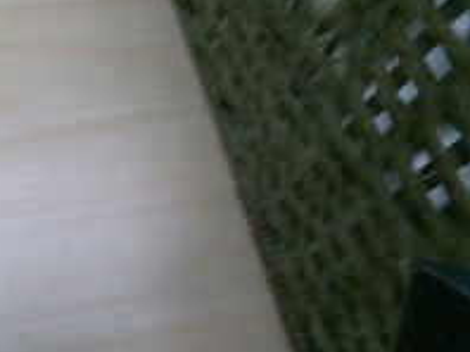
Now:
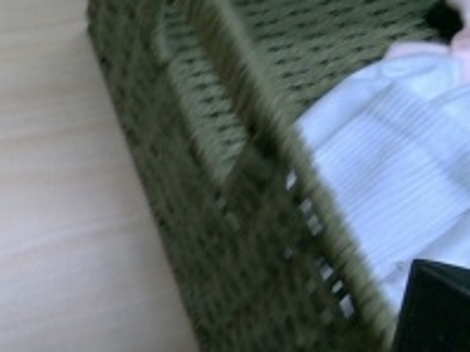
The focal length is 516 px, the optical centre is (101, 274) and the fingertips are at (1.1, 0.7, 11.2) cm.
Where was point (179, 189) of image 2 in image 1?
[254, 46]
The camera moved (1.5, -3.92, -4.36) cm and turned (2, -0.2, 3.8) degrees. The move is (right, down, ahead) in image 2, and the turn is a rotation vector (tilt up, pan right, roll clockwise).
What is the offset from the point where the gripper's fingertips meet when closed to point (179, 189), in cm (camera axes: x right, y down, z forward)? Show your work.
Same point in image 1: (254, 46)
Lens distortion: small
Corrected for the turn = (254, 46) rotated by (-2, 0.2, -3.8) degrees = (239, 57)
Parallax in y = 57 - 189 = -132 px
Pixels from centre = 57 - 274 = -217 px
Depth = (focal length * move down - pixels from centre * move ahead) / parallax = (516 * (-3.92) - (-217) * (-4.36)) / (-132) = (-2022.72 - 946.12) / (-132) = -2968.84 / (-132) = 22.5 cm
Right of the camera = (x - centre x) * depth / focal length = (179 - 101) * 22.5 / 516 = 3.4 cm
Down from the camera = (y - centre y) * depth / focal length = (189 - 274) * 22.5 / 516 = -3.7 cm
Offset = (right, down, depth) - fingertips = (3.4, -3.7, 22.5) - (1.1, 0.7, 11.2) = (2.3, -4.4, 11.3) cm
Would the fingertips close on that exact spot? no
